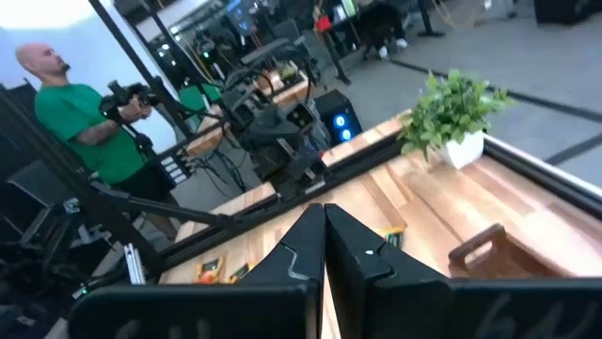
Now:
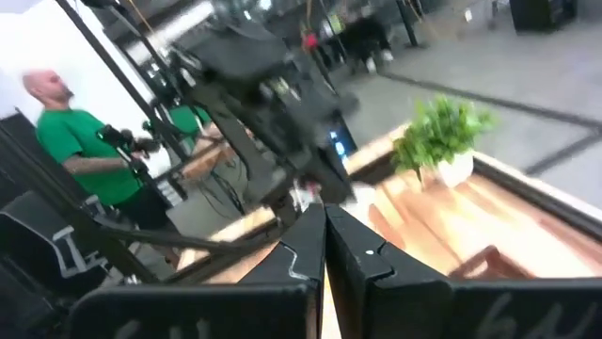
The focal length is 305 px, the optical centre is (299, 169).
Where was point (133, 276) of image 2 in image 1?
[129, 245]
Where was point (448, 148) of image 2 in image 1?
[458, 126]
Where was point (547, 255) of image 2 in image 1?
[556, 238]
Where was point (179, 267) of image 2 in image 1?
[177, 239]
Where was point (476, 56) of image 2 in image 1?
[492, 46]
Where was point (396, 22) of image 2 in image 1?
[412, 8]
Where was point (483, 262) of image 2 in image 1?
[488, 241]
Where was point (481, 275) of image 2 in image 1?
[484, 255]
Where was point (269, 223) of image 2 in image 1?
[269, 199]
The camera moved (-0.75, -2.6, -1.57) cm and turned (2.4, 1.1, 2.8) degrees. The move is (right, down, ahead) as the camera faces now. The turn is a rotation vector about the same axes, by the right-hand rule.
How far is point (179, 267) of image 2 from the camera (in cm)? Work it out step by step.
Same point in image 1: (177, 239)
Lens distortion: small
Without the rotation = (177, 239) rotated by (-2.4, -1.1, -2.8) degrees = (173, 259)
Parallax in y = 259 - 267 = -8 px, too small to triangulate
Depth by eye ~ 79.4 cm
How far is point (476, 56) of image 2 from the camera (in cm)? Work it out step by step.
Same point in image 1: (492, 46)
Lens distortion: small
Without the rotation = (492, 46) rotated by (-2.4, -1.1, -2.8) degrees = (475, 53)
Parallax in y = 53 - 56 = -3 px, too small to triangulate
Depth by eye ~ 324.7 cm
